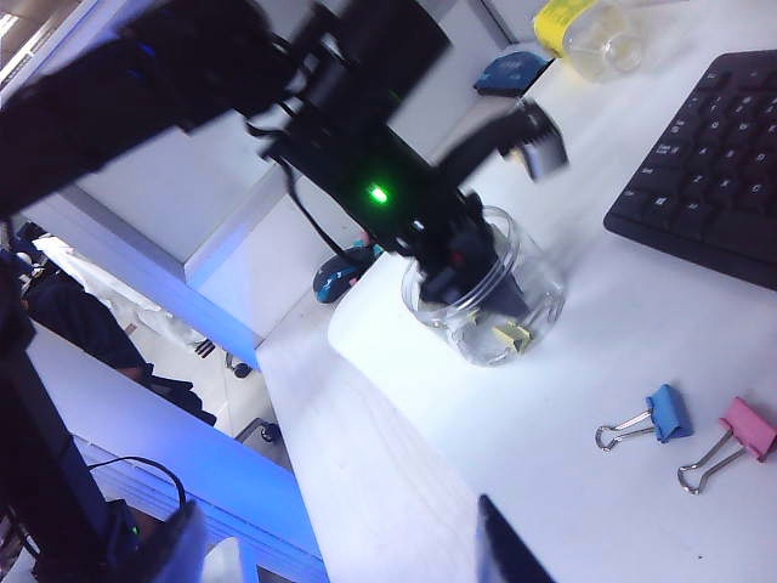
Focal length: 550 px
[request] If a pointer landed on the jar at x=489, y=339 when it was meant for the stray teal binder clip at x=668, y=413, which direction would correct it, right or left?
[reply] right
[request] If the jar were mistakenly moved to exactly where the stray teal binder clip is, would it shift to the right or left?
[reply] right
